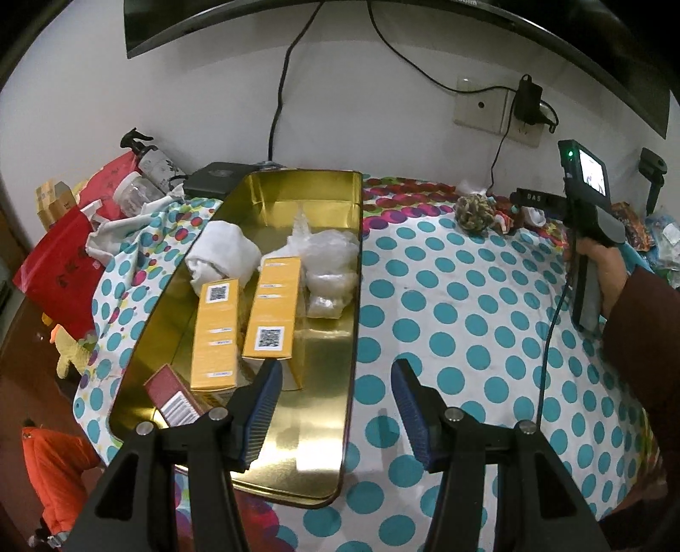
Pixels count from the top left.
viewer distance to the rolled white cloth at <223, 255>	20.1 centimetres
viewer distance to the gold tin tray at <327, 382>	18.3 centimetres
viewer distance to the spot at pixel <326, 290>	19.9 centimetres
viewer distance to the dark red box at <174, 399>	13.9 centimetres
viewer distance to the spot at pixel <166, 385>	14.5 centimetres
viewer distance to the spot at pixel <426, 207>	34.4 centimetres
the spot at pixel <278, 480> observed depth	13.8 centimetres
